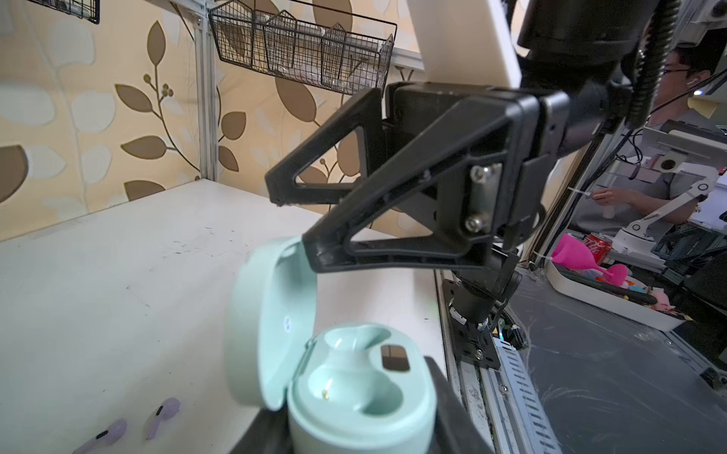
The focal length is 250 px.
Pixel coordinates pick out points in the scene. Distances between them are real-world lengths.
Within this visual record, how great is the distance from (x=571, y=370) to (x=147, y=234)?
2.599 feet

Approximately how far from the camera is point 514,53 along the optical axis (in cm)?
10.6

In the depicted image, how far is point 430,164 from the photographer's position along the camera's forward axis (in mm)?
84

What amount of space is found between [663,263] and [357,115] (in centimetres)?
140.7

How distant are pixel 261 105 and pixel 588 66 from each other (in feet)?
2.507

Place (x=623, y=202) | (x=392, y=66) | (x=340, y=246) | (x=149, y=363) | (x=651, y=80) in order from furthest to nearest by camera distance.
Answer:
1. (x=623, y=202)
2. (x=392, y=66)
3. (x=149, y=363)
4. (x=651, y=80)
5. (x=340, y=246)

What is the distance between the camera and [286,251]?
0.073 metres

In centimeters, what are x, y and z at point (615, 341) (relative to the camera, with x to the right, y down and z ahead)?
(51.8, 22.1, 51.9)

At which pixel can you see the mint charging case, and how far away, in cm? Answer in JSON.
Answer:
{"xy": [353, 393], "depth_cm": 6.9}

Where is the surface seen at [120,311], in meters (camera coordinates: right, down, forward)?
(-0.322, 0.106, 0.335)

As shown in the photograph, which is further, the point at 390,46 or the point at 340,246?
the point at 390,46

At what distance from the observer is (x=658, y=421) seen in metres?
0.373

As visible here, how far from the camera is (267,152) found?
77.4 centimetres

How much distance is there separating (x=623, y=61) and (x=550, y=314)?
560 millimetres

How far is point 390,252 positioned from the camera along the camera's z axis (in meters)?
0.098

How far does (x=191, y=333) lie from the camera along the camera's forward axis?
13.06 inches

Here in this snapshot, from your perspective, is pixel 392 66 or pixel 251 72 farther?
pixel 251 72

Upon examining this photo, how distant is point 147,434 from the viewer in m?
0.236
